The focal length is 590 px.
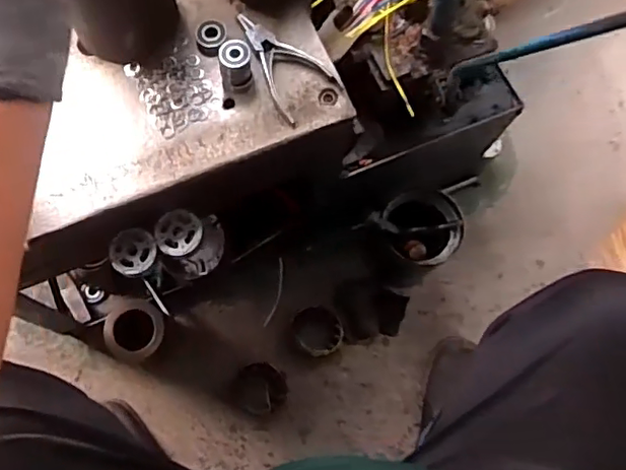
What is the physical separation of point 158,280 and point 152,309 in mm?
111

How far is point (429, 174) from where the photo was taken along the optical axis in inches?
40.24

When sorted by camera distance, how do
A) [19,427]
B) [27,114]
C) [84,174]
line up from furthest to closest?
[84,174] > [19,427] > [27,114]

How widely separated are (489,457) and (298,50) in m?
0.44

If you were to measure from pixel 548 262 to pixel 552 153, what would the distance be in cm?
20.0

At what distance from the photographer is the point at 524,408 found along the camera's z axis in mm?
554

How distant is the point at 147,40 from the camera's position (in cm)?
59.2

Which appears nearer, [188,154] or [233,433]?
[188,154]

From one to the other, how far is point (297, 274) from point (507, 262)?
1.192 ft

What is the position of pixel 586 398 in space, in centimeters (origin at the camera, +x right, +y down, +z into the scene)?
(24.0, 14.4, 54.8)

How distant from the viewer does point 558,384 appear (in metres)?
0.55

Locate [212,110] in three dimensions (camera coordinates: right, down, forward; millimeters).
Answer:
(-106, -131, 604)

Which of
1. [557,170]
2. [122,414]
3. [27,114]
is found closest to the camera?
[27,114]

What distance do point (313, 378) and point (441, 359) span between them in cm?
21.0

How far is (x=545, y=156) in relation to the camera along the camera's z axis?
110.9 centimetres

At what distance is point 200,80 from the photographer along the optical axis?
612 millimetres

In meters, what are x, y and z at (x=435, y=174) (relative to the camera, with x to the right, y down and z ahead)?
(0.204, -0.103, 1.020)

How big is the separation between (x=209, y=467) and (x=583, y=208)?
0.79m

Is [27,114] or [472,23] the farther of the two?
[472,23]

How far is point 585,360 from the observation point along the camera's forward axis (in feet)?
1.79

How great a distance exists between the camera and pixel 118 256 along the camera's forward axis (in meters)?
0.61

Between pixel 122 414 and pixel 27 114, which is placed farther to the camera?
pixel 122 414

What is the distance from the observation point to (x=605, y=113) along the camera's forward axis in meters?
1.15
